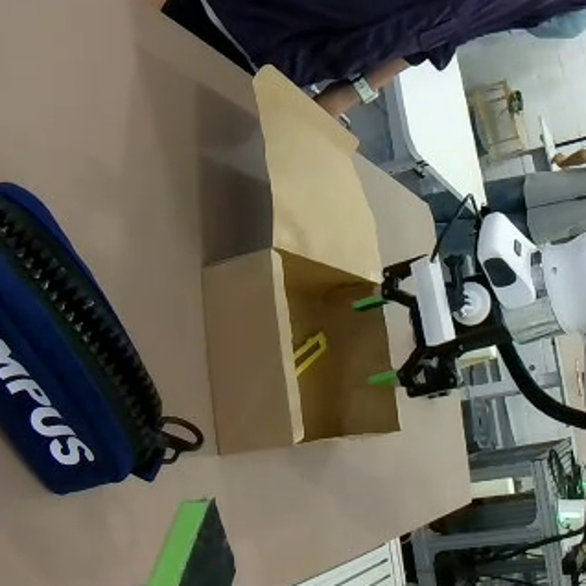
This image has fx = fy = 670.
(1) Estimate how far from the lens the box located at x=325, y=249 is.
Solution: 689 millimetres
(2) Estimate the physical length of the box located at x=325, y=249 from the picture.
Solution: 412 millimetres
